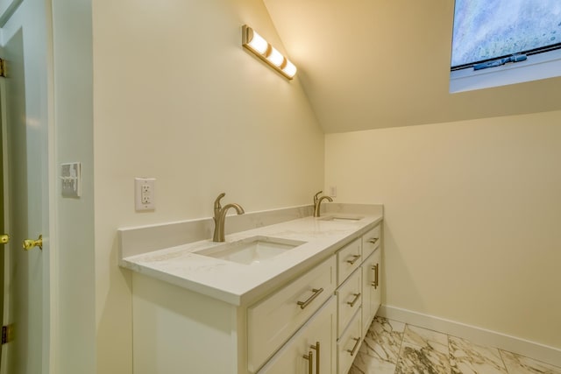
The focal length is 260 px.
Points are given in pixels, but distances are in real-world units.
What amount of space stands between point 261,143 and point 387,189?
1.17 metres

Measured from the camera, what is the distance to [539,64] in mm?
1546

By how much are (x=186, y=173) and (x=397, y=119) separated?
66.1 inches

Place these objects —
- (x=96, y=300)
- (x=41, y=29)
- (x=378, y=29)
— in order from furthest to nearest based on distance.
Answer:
(x=378, y=29), (x=41, y=29), (x=96, y=300)

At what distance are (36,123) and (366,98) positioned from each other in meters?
1.92

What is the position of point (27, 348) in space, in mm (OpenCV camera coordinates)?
(-1092, 697, 1106)

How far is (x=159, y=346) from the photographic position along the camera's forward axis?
0.79m

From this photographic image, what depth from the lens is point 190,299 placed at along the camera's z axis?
71cm

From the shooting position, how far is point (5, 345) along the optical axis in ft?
4.02

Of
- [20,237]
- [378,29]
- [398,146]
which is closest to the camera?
[20,237]

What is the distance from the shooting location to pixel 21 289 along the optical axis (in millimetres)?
1155

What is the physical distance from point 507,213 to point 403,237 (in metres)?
0.67

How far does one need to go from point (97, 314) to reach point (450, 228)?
2126mm

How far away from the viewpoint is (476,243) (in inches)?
71.4

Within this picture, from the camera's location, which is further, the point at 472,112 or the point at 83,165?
the point at 472,112

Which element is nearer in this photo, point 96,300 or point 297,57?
point 96,300

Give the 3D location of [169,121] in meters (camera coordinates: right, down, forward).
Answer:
(-0.44, -0.26, 1.01)

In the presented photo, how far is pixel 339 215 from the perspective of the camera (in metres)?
2.19

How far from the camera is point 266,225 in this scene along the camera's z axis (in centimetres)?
155

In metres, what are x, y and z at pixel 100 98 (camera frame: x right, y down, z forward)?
(-0.57, -0.28, 0.81)

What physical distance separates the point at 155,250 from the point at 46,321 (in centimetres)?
53

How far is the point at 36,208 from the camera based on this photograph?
1037 millimetres
